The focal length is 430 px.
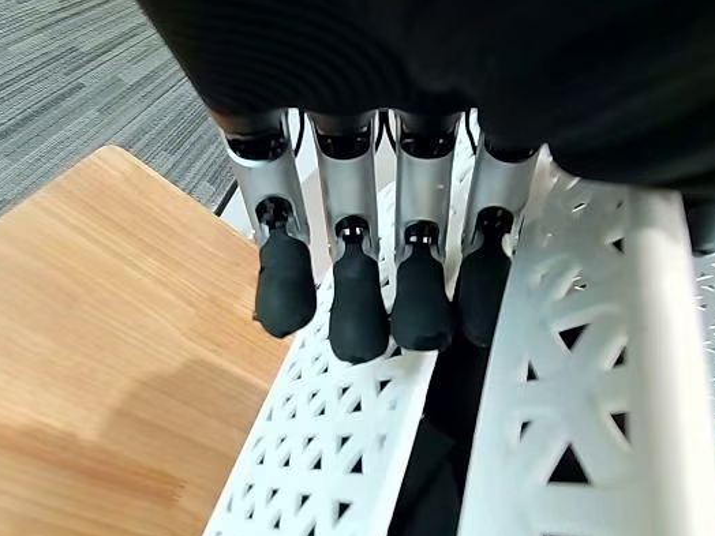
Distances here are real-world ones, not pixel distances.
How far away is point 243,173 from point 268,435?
0.116m

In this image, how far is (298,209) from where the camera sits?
118mm

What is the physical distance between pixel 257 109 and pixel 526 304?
0.069 metres

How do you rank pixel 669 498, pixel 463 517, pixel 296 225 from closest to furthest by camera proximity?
1. pixel 669 498
2. pixel 463 517
3. pixel 296 225

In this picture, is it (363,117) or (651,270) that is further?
(363,117)

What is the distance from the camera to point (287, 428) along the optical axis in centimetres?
16.9

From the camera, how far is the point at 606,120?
2.28 inches

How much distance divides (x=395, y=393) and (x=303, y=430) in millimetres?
50

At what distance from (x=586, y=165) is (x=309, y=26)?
0.157 feet

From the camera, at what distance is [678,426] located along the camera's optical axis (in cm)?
5.6

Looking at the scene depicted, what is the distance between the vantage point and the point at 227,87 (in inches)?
3.16

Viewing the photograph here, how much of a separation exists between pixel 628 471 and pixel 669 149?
0.047 metres

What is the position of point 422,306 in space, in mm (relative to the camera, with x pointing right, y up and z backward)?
(17, -10, -109)

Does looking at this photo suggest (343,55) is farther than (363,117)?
No

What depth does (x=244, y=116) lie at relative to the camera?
89 millimetres

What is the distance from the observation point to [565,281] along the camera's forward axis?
3.37 inches

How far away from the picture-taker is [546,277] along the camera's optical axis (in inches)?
3.61

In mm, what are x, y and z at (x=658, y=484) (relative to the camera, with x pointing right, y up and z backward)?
(40, -29, -53)

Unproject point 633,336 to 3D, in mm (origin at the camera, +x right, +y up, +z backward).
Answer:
(46, -11, -67)

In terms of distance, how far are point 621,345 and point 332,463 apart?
3.82 inches

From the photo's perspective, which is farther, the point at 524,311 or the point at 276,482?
the point at 276,482

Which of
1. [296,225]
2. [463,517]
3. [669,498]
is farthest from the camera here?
[296,225]

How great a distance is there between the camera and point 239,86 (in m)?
0.080
